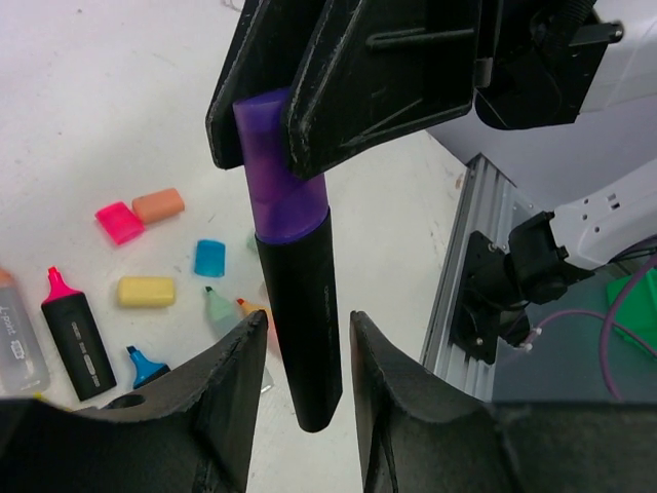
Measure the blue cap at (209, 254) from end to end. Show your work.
Actual size ≈ 3.3 cm
Endpoints: (208, 276), (211, 240)
Apparent size = √((211 - 208)² + (276 - 240)²) = 36 px
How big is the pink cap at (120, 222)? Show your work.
Actual size ≈ 3.3 cm
Endpoints: (108, 206), (132, 238)
Apparent size = √((132 - 108)² + (238 - 206)²) = 40 px
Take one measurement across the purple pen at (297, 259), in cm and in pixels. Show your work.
Actual size ≈ 1.9 cm
Endpoints: (262, 266), (331, 254)
Apparent size = √((331 - 262)² + (266 - 254)²) = 70 px
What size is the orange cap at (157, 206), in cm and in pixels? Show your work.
Actual size ≈ 4.1 cm
Endpoints: (135, 213), (182, 199)
Apparent size = √((182 - 135)² + (213 - 199)²) = 49 px
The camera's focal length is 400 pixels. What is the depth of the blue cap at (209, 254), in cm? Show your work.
Depth = focal length · actual size / apparent size = 400 · 3.3 / 36 = 36.7 cm
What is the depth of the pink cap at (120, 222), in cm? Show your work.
Depth = focal length · actual size / apparent size = 400 · 3.3 / 40 = 33.0 cm
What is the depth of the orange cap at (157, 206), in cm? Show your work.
Depth = focal length · actual size / apparent size = 400 · 4.1 / 49 = 33.5 cm
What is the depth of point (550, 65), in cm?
21.1
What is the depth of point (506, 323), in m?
0.53
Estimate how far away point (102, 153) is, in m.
0.36
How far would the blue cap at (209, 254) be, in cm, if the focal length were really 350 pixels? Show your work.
Depth = focal length · actual size / apparent size = 350 · 3.3 / 36 = 32.1 cm
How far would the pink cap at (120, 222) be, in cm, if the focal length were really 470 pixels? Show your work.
Depth = focal length · actual size / apparent size = 470 · 3.3 / 40 = 38.8 cm
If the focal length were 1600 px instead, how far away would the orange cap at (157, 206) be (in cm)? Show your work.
Depth = focal length · actual size / apparent size = 1600 · 4.1 / 49 = 133.9 cm
